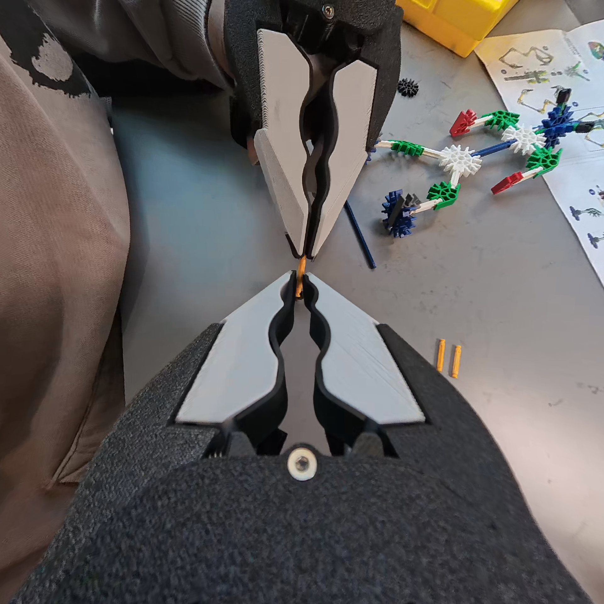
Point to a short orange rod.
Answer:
[300, 277]

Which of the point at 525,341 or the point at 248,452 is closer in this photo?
the point at 248,452

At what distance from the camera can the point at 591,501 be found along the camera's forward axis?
182 mm

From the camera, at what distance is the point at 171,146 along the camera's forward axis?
232 mm

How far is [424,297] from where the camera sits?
0.214 metres

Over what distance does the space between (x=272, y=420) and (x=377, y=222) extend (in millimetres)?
205

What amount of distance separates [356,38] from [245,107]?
68 millimetres

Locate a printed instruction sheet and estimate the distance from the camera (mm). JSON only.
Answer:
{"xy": [555, 65], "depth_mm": 303}

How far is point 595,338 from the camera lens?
0.710 feet

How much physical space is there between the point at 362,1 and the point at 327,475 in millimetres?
194

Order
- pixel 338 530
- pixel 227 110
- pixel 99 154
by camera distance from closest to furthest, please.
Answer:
pixel 338 530 → pixel 99 154 → pixel 227 110

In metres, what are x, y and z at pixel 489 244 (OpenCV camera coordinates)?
(0.173, -0.052, 0.233)

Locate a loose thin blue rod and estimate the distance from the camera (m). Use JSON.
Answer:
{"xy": [359, 235], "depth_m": 0.222}

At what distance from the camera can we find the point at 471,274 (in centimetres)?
22.4

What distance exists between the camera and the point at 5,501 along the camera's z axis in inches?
6.17

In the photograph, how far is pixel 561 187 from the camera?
0.258 m

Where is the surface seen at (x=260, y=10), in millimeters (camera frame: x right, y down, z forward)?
(-18, -129, 112)

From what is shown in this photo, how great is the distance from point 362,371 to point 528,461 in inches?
8.17

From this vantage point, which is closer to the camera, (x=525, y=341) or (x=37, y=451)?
(x=37, y=451)

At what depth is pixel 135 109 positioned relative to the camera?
0.240 meters
